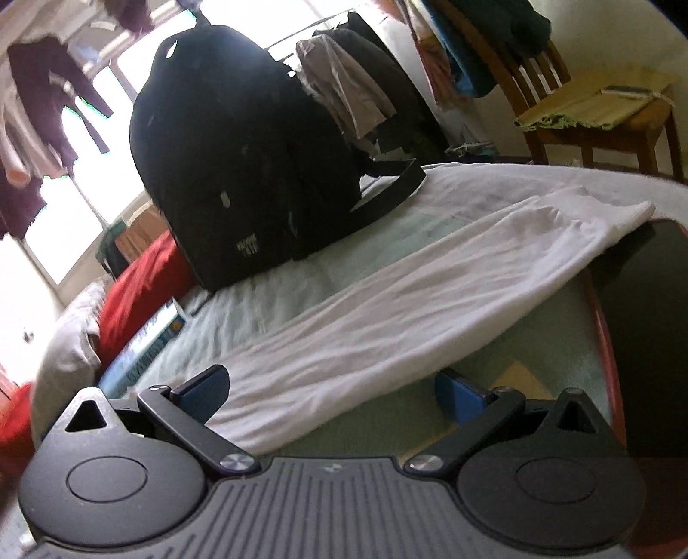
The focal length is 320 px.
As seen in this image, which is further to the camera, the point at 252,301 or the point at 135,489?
the point at 252,301

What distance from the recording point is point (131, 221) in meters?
1.622

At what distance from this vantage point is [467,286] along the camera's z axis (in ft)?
0.566

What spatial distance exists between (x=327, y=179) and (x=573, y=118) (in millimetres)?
545

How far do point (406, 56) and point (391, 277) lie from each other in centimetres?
184.5

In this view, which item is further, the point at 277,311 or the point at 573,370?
the point at 277,311

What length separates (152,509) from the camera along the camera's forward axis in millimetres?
40

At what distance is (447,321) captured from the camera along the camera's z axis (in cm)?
15.8

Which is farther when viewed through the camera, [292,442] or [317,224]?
[317,224]

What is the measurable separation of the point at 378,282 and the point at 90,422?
0.200m

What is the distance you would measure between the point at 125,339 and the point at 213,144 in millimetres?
547

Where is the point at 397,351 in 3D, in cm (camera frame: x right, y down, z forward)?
(3.4, 3.0, 16.5)

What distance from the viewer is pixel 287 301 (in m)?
0.305

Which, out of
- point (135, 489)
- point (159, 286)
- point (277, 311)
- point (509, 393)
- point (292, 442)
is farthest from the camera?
point (159, 286)

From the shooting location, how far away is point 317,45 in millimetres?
1329

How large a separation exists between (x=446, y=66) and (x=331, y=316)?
5.529ft

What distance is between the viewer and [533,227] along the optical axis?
0.560 ft

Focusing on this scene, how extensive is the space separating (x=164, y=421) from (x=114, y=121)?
2.790 m

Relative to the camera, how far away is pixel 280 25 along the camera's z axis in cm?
176.0

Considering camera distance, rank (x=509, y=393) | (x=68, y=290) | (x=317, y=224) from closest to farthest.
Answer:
1. (x=509, y=393)
2. (x=317, y=224)
3. (x=68, y=290)

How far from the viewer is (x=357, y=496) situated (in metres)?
0.050

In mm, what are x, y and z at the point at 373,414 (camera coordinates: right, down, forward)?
(19, 56, 141)

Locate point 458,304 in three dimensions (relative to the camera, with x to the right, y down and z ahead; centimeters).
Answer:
(6.8, 0.5, 16.4)
